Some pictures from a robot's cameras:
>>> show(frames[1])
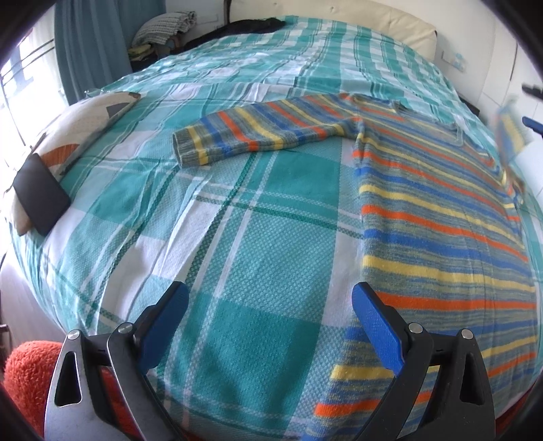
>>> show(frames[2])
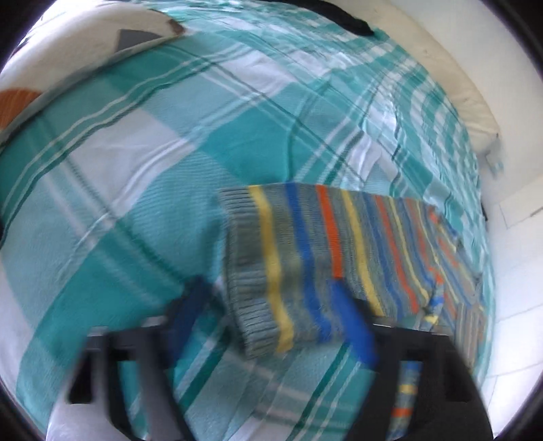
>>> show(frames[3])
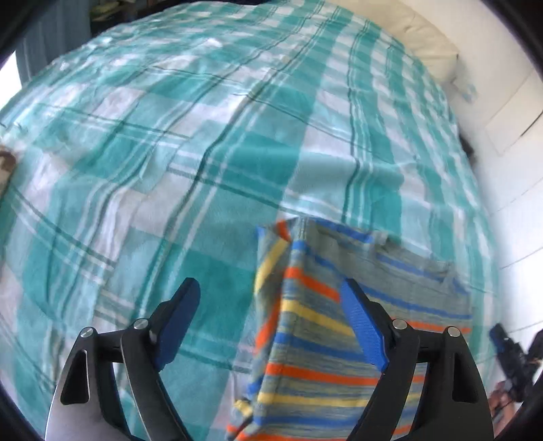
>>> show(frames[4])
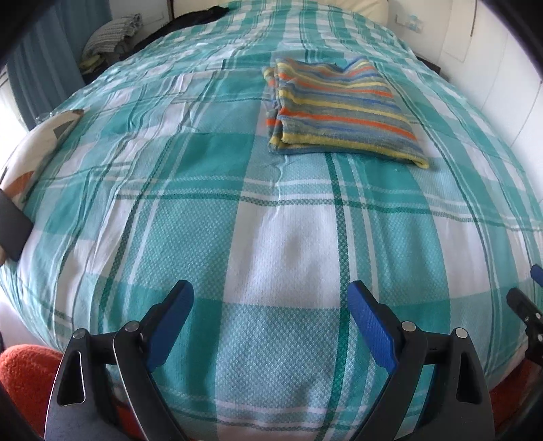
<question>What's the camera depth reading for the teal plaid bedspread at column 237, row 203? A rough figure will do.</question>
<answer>16 cm</answer>
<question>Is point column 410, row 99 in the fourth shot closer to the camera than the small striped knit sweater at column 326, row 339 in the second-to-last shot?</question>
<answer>No</answer>
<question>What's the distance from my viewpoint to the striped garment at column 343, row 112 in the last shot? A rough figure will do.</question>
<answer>20 cm</answer>
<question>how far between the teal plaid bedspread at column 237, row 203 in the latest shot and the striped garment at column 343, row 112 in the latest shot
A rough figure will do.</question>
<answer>16 cm</answer>
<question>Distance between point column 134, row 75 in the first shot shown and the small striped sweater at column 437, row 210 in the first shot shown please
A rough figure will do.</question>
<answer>116 cm</answer>
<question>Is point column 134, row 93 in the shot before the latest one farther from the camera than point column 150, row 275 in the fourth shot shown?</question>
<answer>Yes</answer>
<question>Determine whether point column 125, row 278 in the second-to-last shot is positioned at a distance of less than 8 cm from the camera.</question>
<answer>No</answer>
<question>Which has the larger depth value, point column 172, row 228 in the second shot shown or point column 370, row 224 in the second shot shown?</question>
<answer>Point column 370, row 224 in the second shot shown</answer>
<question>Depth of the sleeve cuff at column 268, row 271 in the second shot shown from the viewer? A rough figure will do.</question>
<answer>12 cm</answer>
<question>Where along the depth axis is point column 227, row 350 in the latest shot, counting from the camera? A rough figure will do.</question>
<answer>11 cm</answer>
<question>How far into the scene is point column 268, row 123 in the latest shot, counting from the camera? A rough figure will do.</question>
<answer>21 cm</answer>
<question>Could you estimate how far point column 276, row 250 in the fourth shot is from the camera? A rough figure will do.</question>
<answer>14 cm</answer>
